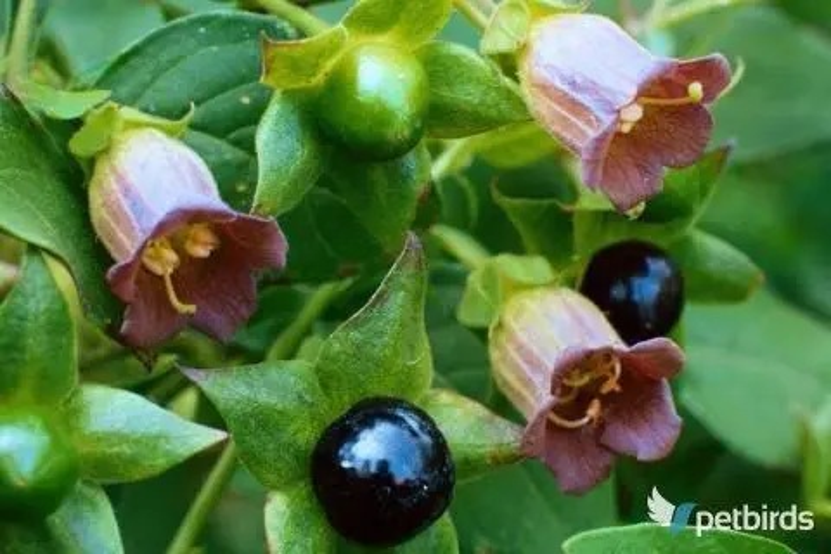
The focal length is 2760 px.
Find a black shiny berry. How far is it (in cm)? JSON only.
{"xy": [383, 471], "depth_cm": 29.2}
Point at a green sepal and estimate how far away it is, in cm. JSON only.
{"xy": [383, 340], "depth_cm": 29.8}
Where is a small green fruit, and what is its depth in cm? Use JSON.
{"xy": [374, 101], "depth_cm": 29.7}
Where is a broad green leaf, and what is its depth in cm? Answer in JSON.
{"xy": [205, 85], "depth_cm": 32.1}
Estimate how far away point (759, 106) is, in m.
0.451
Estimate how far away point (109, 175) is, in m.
0.299
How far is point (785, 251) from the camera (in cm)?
45.3
